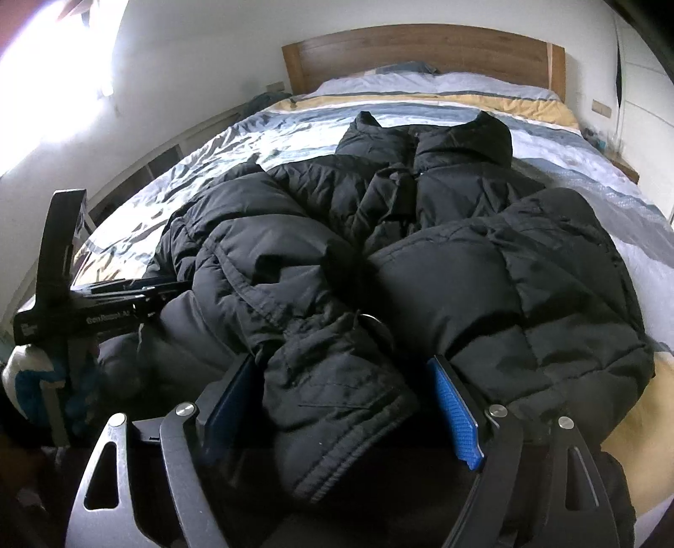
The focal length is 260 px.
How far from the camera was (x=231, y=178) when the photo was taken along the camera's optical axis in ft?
0.88

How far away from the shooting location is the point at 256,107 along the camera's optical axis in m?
1.43

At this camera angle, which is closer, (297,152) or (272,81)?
(297,152)

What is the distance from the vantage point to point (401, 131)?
14.39 inches

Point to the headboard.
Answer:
[421,50]

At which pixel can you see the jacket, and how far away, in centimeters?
[526, 295], 10.7 centimeters

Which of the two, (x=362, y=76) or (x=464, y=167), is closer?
(x=464, y=167)

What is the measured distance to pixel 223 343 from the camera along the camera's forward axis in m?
0.12

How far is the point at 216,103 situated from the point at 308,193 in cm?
180.0

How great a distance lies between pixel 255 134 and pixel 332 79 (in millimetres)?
827

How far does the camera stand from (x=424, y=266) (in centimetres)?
12.6

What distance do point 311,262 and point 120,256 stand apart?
0.57 meters

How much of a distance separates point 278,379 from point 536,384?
10.5 centimetres

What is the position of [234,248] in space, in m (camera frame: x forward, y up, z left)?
(0.150, 0.024, 0.067)

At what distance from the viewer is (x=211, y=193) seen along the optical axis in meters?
0.23

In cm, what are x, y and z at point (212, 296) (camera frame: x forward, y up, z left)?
(13.2, -0.6, 7.3)

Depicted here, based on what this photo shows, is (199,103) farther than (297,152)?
Yes

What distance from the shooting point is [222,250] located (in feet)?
0.51

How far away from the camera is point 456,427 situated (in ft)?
0.24
